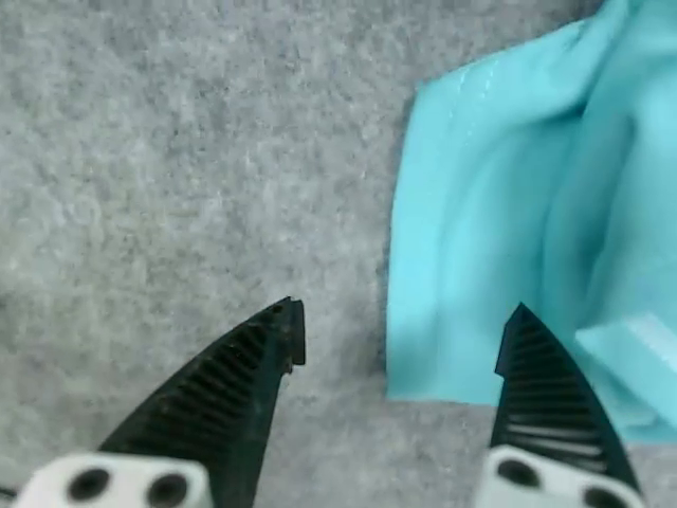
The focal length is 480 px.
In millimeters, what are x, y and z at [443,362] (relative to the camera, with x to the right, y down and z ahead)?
(36, 38, 157)

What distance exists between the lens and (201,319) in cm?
15.8

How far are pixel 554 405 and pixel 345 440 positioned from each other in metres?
0.109

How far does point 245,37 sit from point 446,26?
49mm

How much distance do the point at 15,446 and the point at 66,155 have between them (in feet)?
0.418

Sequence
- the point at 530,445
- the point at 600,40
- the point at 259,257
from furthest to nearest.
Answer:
the point at 259,257
the point at 600,40
the point at 530,445

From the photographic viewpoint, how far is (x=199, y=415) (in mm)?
89

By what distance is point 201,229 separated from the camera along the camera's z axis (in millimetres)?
142

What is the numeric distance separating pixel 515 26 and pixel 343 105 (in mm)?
45

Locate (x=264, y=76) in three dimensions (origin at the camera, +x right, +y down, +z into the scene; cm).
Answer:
(-1.7, -4.3, 12.2)

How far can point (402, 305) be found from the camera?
0.151 meters

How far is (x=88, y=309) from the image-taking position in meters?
0.156

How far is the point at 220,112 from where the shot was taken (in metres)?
0.127

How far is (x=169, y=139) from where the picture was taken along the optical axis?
0.130 meters

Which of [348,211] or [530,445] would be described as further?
[348,211]

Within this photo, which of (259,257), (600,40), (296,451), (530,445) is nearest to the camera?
(530,445)

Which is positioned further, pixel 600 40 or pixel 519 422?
pixel 600 40

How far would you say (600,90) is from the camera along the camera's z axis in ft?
0.381

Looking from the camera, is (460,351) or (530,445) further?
(460,351)

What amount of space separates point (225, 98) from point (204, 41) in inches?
0.56

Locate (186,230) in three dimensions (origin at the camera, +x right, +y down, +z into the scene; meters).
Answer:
(-0.043, -0.005, 0.143)

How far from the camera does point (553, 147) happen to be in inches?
5.04

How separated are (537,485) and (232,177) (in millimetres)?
102
